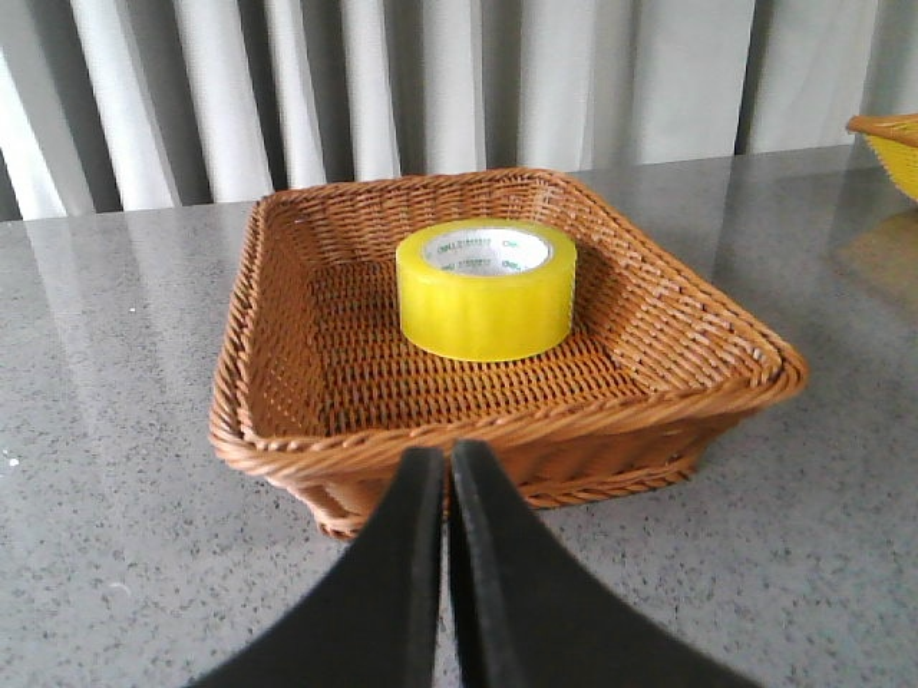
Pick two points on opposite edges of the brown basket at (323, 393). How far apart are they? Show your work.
True size ~ 24.2 cm
Opposite edges: (215, 377), (735, 304)
Apparent size = sqrt((735 - 215)**2 + (377 - 304)**2) = 525 px
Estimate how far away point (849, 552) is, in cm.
28.7
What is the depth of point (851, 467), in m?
0.33
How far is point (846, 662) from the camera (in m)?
0.24
